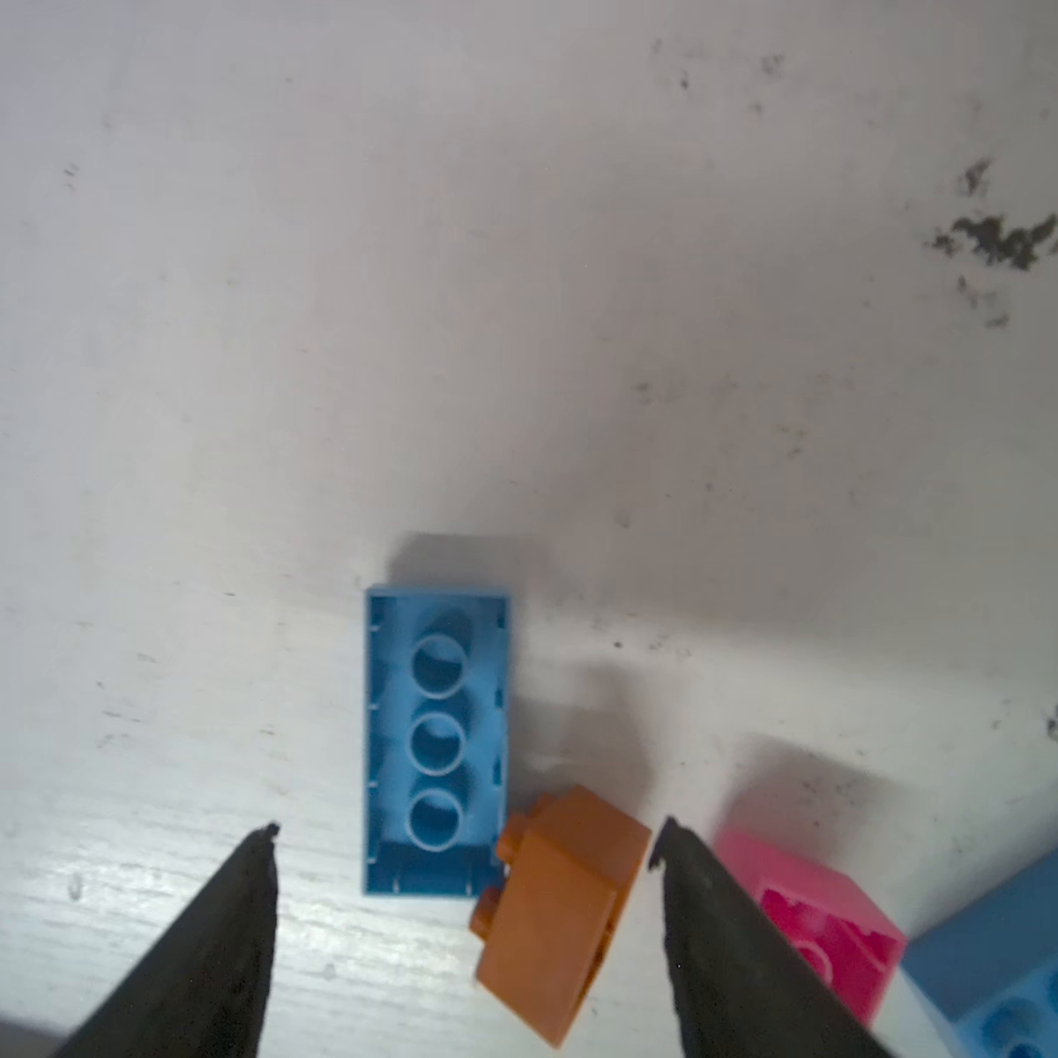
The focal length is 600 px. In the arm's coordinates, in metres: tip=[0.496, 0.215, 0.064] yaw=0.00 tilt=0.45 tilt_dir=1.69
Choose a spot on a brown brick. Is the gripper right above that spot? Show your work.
Brown brick: at (564, 906)
Going straight down, the gripper lands at: (477, 759)
Error right in the image ≈ 0.017 m
Error up in the image ≈ -0.021 m
Image right, in the arm's axes = (cos(yaw), sin(yaw)) = (cos(0.00), sin(0.00)) = (1.000, 0.000)
Image up, in the arm's axes = (-sin(yaw), cos(yaw)) = (0.000, 1.000)
Move = error right × image right + error up × image up = 0.017 × (1.000, 0.000) + (-0.021) × (0.000, 1.000) = (0.017, -0.021) m
Goal = tip + move = (0.496, 0.215) + (0.017, -0.021) = (0.513, 0.194) m
Distance to move = √(0.017² + (-0.021)²) = 0.027 m
Lined up (within 0.02 m)? 0.027 ≥ 0.02, so no
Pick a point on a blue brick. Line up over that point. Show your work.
Blue brick: at (434, 733)
Going straight down, the gripper lands at: (477, 759)
Error right in the image ≈ -0.010 m
Error up in the image ≈ 0.005 m
Image right, in the arm's axes = (cos(yaw), sin(yaw)) = (cos(0.00), sin(0.00)) = (1.000, 0.000)
Image up, in the arm's axes = (-sin(yaw), cos(yaw)) = (0.000, 1.000)
Move = error right × image right + error up × image up = -0.010 × (1.000, 0.000) + 0.005 × (0.000, 1.000) = (-0.010, 0.005) m
Goal = tip + move = (0.496, 0.215) + (-0.010, 0.005) = (0.486, 0.220) m
Distance to move = √((-0.010)² + 0.005²) = 0.011 m
Lined up before moving (within 0.02 m)? 0.011 < 0.02, so yes
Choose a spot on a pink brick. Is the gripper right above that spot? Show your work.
Pink brick: at (811, 915)
Going straight down, the gripper lands at: (477, 759)
Error right in the image ≈ 0.070 m
Error up in the image ≈ -0.029 m
Image right, in the arm's axes = (cos(yaw), sin(yaw)) = (cos(0.00), sin(0.00)) = (1.000, 0.000)
Image up, in the arm's axes = (-sin(yaw), cos(yaw)) = (0.000, 1.000)
Move = error right × image right + error up × image up = 0.070 × (1.000, 0.000) + (-0.029) × (0.000, 1.000) = (0.070, -0.029) m
Goal = tip + move = (0.496, 0.215) + (0.070, -0.029) = (0.566, 0.186) m
Distance to move = √(0.070² + (-0.029)²) = 0.076 m
Lined up (within 0.02 m)? 0.076 ≥ 0.02, so no
